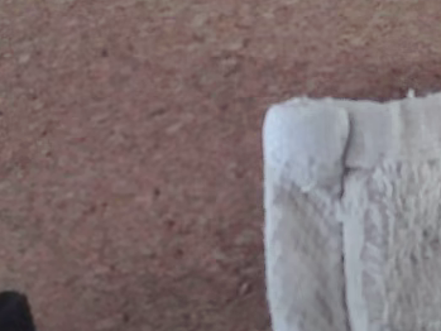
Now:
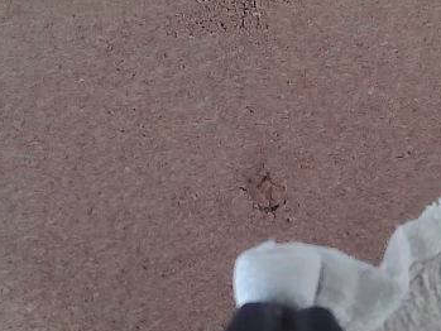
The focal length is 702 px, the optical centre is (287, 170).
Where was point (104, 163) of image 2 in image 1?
out of view
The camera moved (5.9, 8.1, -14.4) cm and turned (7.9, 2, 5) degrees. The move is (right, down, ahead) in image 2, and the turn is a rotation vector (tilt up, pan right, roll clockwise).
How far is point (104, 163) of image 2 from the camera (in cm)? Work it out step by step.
Match in image 1: out of view, so can't triangulate
Estimated depth ≈ 24.3 cm
